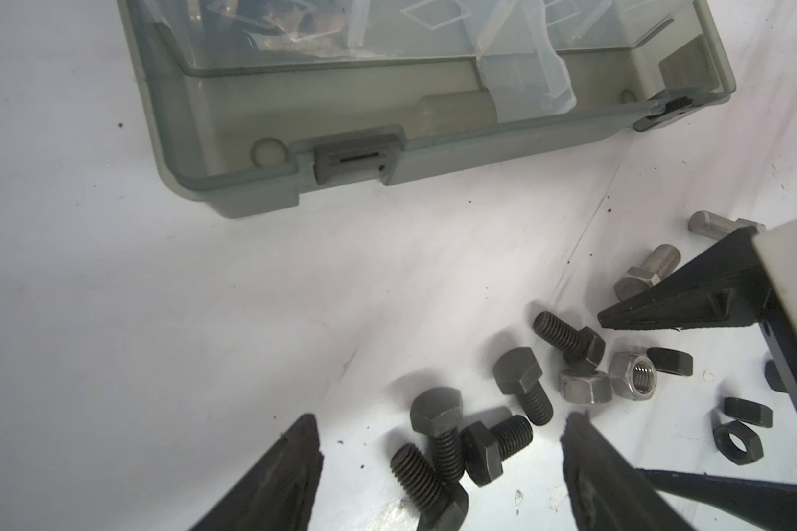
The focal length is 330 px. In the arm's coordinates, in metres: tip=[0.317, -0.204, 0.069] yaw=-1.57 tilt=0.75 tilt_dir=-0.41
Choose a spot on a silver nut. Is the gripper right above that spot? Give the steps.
Silver nut: pixel (631, 371)
Going straight down, the gripper lands at: (392, 393)
Gap right in the picture ≈ 0.135 m
Gap up in the picture ≈ 0.003 m
Picture right, in the arm's axes = (cos(yaw), sin(yaw)) = (cos(-1.57), sin(-1.57)) = (0.001, -1.000)
Picture up, in the arm's axes = (-sin(yaw), cos(yaw)) = (1.000, 0.001)
Move = gap right * picture right + gap up * picture up = 0.135 * (0.001, -1.000) + 0.003 * (1.000, 0.001) = (0.003, -0.135) m
Goal = tip + move = (0.317, -0.204) + (0.003, -0.135) = (0.320, -0.339) m
Length of the move = sqrt(0.003^2 + (-0.135)^2) = 0.135 m
Lined up (within 0.02 m)? 0.135 >= 0.02, so no
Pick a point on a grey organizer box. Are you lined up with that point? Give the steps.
Grey organizer box: pixel (263, 135)
Going straight down, the gripper lands at: (392, 393)
Gap right in the picture ≈ -0.063 m
Gap up in the picture ≈ 0.106 m
Picture right, in the arm's axes = (cos(yaw), sin(yaw)) = (cos(-1.57), sin(-1.57)) = (0.001, -1.000)
Picture up, in the arm's axes = (-sin(yaw), cos(yaw)) = (1.000, 0.001)
Move = gap right * picture right + gap up * picture up = -0.063 * (0.001, -1.000) + 0.106 * (1.000, 0.001) = (0.106, 0.063) m
Goal = tip + move = (0.317, -0.204) + (0.106, 0.063) = (0.423, -0.141) m
Length of the move = sqrt(0.106^2 + 0.063^2) = 0.123 m
Lined up (within 0.02 m)? 0.123 >= 0.02, so no
